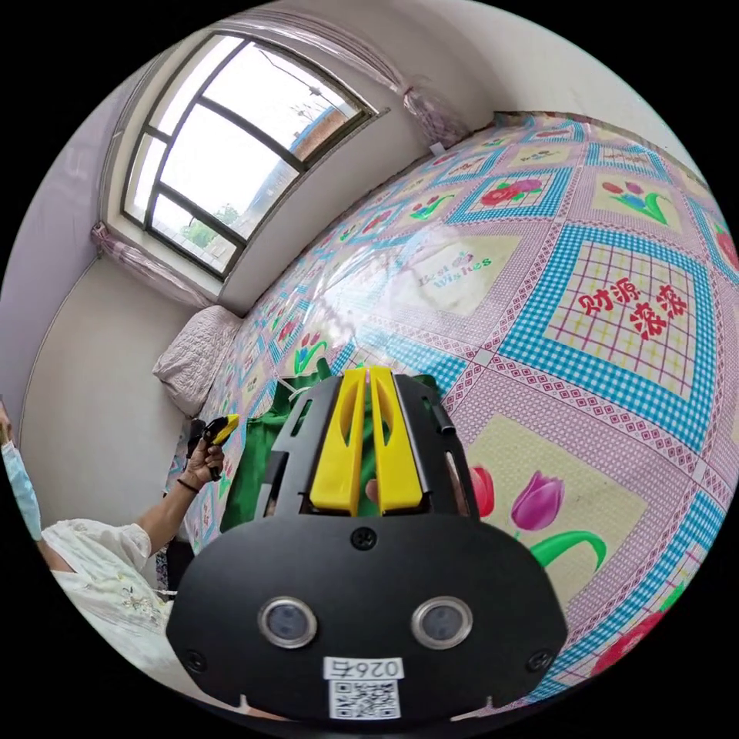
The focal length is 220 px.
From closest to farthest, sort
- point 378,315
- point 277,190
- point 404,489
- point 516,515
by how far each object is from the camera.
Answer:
point 404,489, point 516,515, point 378,315, point 277,190

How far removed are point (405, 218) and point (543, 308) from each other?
595mm

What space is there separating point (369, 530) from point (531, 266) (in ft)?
1.243

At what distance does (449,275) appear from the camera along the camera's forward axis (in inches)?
14.28

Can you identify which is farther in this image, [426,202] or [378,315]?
[426,202]

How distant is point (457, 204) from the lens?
0.452 m

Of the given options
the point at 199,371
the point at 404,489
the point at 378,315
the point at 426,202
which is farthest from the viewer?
the point at 199,371

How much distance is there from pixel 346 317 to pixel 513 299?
0.397m

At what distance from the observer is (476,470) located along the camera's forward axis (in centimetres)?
20.3

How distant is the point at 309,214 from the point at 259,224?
0.547 m

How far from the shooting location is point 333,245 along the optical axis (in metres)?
0.996

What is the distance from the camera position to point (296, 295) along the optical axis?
979 millimetres

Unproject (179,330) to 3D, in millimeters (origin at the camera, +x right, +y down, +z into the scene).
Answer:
(-2078, -467, 1834)

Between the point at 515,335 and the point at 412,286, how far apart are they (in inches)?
9.65

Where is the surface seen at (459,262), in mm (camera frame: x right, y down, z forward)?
(176, -211, 359)

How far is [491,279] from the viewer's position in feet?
0.965

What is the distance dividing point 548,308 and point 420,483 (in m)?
0.288

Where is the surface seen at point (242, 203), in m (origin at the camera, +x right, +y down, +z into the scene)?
(-1.045, -1.422, 1.303)

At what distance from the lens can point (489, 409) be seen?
224 mm

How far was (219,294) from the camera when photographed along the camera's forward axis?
6.010ft

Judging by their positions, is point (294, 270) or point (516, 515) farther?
point (294, 270)

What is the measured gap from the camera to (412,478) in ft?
0.213

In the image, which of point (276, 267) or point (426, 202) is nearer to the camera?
point (426, 202)
